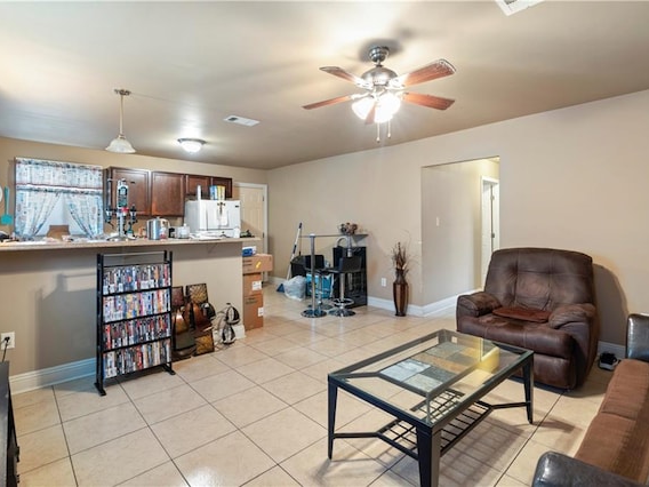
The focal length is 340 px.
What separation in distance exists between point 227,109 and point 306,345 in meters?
2.53

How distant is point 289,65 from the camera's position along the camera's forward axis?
8.19 feet

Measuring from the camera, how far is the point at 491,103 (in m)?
3.39

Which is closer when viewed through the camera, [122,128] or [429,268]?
[122,128]

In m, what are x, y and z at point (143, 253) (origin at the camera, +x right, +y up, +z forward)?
(-1.60, -0.08, 2.95)

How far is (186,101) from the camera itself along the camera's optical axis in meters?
3.14

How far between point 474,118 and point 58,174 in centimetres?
550

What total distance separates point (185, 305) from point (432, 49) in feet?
9.71

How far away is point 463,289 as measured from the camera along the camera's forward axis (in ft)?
18.7

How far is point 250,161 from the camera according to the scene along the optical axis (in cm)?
629

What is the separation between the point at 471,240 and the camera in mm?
5859

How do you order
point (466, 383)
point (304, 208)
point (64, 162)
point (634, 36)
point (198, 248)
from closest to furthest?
point (466, 383) < point (634, 36) < point (198, 248) < point (64, 162) < point (304, 208)

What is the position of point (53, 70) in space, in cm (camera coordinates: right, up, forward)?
(-202, 129, 247)

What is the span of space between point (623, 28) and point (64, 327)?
4392mm

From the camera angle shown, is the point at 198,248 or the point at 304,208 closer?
the point at 198,248

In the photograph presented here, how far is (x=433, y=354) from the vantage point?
7.48ft

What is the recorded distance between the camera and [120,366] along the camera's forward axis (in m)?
2.63

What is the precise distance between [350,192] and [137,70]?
3656mm

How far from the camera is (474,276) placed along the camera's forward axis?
6.02 metres

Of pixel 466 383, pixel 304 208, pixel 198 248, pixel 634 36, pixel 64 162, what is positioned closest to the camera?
pixel 466 383

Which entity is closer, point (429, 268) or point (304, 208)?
point (429, 268)

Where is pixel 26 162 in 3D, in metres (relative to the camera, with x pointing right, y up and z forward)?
(-4.01, 1.09, 4.45)

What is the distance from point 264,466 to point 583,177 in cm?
383
